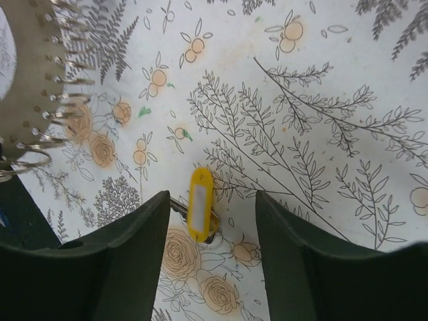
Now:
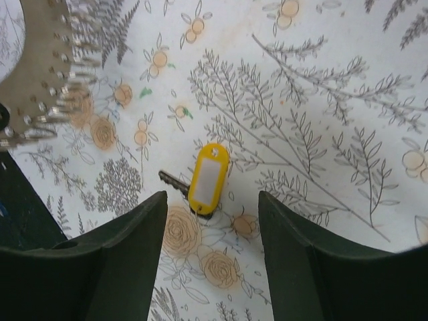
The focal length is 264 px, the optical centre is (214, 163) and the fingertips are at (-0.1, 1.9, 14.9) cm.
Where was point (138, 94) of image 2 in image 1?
[137, 113]
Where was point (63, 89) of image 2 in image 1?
[57, 113]
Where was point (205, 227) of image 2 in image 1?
[205, 252]
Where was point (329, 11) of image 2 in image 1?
[335, 36]
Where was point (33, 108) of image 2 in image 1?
[26, 133]
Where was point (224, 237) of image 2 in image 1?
[224, 262]
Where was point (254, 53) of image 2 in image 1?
[256, 77]
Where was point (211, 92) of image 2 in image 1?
[211, 115]
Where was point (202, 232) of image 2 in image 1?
[202, 256]
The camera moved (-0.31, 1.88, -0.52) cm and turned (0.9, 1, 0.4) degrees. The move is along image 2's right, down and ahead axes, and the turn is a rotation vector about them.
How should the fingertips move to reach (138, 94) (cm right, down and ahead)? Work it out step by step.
Match in image 1: (137, 113)
Lens distortion: small
With the camera's turn undone = (137, 113) rotated by (-0.9, -1, -0.4) degrees = (132, 118)
Shift in y = 118 - 94 = 24 px
Pixels from centre = 118 - 163 = -45 px
Depth = (focal length · move down - pixels from centre · move ahead) / shift = (264 · 1.88 - (-45) · (-0.52)) / 24 = (496.32 - 23.4) / 24 = 472.92 / 24 = 19.7 cm
Right of the camera = (x - centre x) · depth / focal length = (138 - 214) · 19.7 / 264 = -5.7 cm
Down from the camera = (y - centre y) · depth / focal length = (94 - 163) · 19.7 / 264 = -5.1 cm
From the fingertips = (right, down, depth) - fingertips = (-5.7, -5.1, 19.7) - (-0.1, 1.9, 14.9) = (-5.6, -7.0, 4.8) cm
Between the fingers? no
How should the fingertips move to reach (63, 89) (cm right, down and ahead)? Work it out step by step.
Match in image 1: (57, 113)
Lens distortion: small
With the camera's turn undone = (57, 113) rotated by (-0.9, -1, -0.4) degrees = (51, 118)
Shift in y = 118 - 89 = 29 px
Pixels from centre = 118 - 163 = -45 px
Depth = (focal length · move down - pixels from centre · move ahead) / shift = (264 · 1.88 - (-45) · (-0.52)) / 29 = (496.32 - 23.4) / 29 = 472.92 / 29 = 16.3 cm
Right of the camera = (x - centre x) · depth / focal length = (63 - 214) · 16.3 / 264 = -9.3 cm
Down from the camera = (y - centre y) · depth / focal length = (89 - 163) · 16.3 / 264 = -4.6 cm
From the fingertips = (right, down, depth) - fingertips = (-9.3, -4.6, 16.3) - (-0.1, 1.9, 14.9) = (-9.2, -6.5, 1.4) cm
Between the fingers? no
